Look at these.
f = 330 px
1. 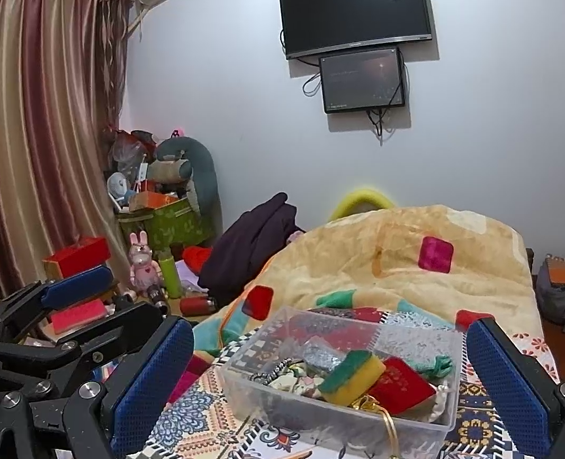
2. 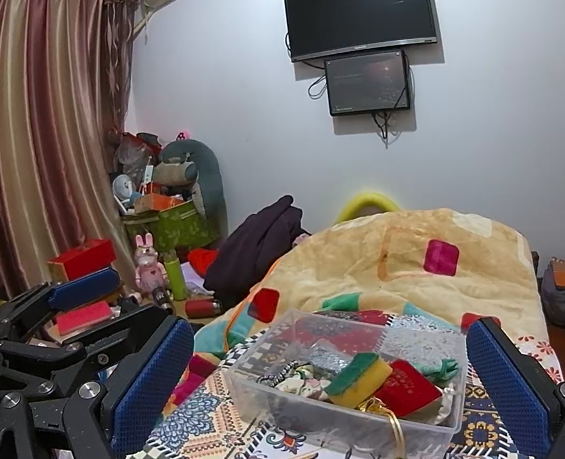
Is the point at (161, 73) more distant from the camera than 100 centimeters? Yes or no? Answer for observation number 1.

yes

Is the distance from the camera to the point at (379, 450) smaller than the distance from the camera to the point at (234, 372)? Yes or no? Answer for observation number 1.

yes

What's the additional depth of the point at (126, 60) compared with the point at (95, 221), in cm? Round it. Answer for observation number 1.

by 28 centimeters

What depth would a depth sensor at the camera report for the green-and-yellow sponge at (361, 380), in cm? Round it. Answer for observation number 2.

The depth is 30 centimeters.

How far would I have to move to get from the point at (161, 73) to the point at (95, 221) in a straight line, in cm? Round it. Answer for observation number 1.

That's roughly 107 centimeters.

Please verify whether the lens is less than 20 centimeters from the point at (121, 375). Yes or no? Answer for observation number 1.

yes

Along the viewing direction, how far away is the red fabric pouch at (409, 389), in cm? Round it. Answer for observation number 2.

I'd estimate 29 centimeters.

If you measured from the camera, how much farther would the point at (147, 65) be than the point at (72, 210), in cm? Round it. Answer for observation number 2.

About 36 centimeters further away.

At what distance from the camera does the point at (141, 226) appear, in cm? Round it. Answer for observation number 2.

176 centimeters.

